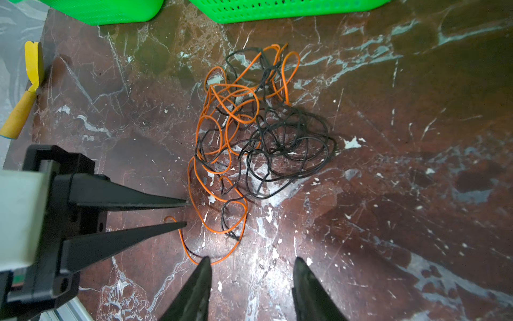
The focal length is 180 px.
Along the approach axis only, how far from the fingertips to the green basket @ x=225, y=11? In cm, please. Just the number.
16.0

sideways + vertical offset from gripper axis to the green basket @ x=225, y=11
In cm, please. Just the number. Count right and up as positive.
(-2.1, 13.1)

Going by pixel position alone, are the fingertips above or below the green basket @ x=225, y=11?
below

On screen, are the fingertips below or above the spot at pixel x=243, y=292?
above

